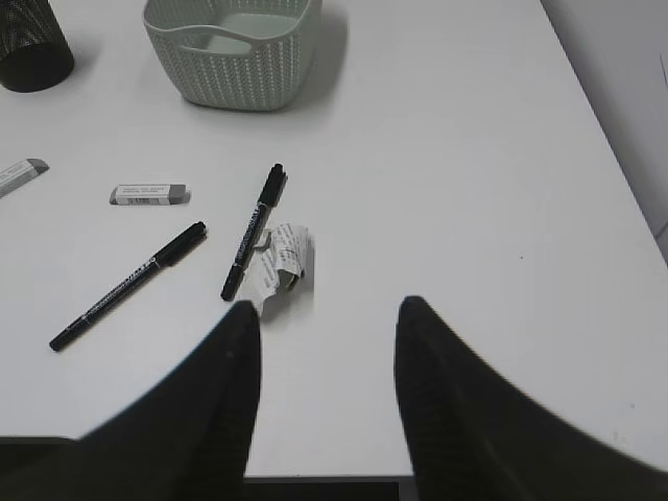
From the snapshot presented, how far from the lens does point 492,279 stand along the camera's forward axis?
393mm

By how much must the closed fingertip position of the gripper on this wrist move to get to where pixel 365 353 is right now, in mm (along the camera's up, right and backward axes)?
(-60, 22, -236)

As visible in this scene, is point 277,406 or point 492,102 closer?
point 277,406

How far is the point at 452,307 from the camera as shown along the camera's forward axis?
1.244 ft

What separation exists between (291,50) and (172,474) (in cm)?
43.8

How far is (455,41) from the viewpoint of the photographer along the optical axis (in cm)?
58.3

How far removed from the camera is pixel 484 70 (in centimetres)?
55.1

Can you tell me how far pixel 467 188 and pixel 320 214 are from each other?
0.13 m

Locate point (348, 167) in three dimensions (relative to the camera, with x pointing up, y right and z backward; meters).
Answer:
(0.058, 0.011, -0.466)

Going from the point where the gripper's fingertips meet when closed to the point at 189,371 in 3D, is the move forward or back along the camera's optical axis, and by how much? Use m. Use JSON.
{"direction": "back", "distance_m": 0.035}

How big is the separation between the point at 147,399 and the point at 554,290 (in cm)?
36.5

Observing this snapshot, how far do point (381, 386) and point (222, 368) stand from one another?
0.896 ft

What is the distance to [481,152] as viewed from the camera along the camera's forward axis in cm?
47.6

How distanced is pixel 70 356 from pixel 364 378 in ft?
0.67

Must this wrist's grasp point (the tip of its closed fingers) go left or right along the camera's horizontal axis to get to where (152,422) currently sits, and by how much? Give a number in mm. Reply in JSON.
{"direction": "left", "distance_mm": 24}

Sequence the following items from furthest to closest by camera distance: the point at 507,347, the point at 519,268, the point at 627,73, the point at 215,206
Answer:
the point at 627,73
the point at 215,206
the point at 519,268
the point at 507,347

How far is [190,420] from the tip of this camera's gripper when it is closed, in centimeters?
5.3

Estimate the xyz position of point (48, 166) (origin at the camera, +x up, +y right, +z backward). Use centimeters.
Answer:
(5.9, -26.0, -46.8)

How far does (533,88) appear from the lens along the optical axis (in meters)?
0.53

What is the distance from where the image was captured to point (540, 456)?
63 millimetres

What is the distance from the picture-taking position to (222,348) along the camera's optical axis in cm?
9.3

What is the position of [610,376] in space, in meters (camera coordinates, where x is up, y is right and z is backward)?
(-0.098, 0.184, -0.348)

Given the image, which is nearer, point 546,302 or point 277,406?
point 277,406

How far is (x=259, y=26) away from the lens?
1.974 ft

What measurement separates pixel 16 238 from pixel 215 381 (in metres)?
0.41

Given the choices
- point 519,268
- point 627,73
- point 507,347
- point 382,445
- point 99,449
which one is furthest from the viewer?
point 627,73
